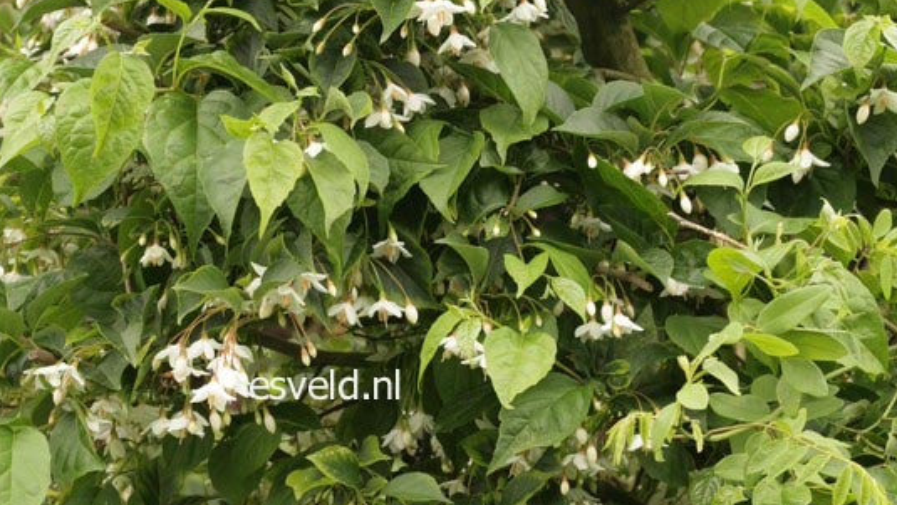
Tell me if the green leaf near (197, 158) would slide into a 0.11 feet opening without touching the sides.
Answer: No.
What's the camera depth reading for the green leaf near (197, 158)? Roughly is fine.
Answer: 6 feet.
